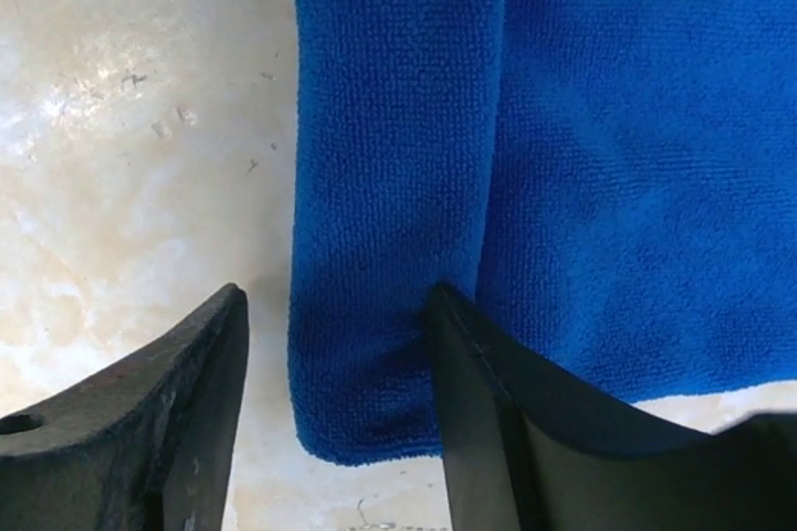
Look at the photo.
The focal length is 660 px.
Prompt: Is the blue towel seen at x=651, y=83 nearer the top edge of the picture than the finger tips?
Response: Yes.

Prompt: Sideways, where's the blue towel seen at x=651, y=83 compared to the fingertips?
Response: 6.9 cm right.

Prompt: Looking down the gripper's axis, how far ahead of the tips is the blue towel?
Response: 3.3 cm.

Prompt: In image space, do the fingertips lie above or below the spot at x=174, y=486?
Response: Above.

